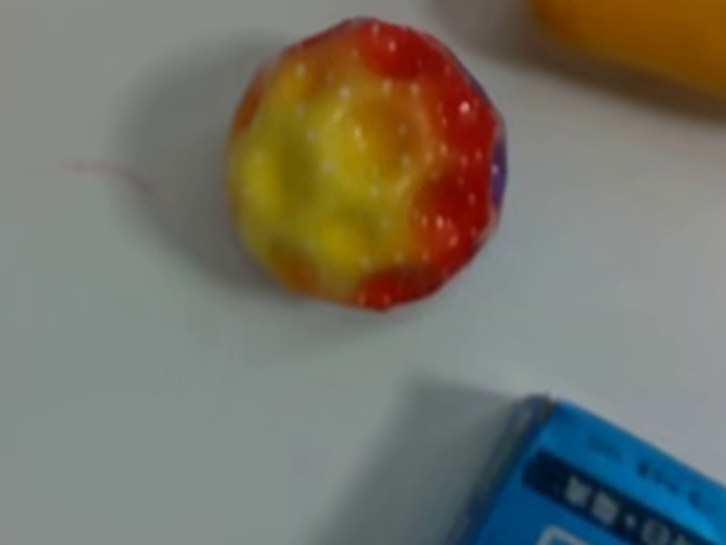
### I'm trying to tell which is farther from the camera, point (17, 191) or the bumpy ball located at (361, 163).
point (17, 191)

### Let me know the depth of point (280, 518). Use inches. Just the number.
11.4

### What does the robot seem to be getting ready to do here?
Possibly picking up a small object

### Length of the straight line joining the bumpy ball located at (361, 163) and point (82, 176), in inches? Just the number.
3.3

### For this image, determine the depth of point (82, 176). Use inches. Just the number.
12.0

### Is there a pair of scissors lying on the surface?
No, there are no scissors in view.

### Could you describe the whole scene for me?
A dimpled ball in yellow and red, with a hint of purple at its edge, sits on a plain pale surface. A blue box with printed writing pokes in at the bottom right, and a smooth orange-yellow object is partly visible at the top right. The picture is a little blurry, and soft shadows fall beside the objects.

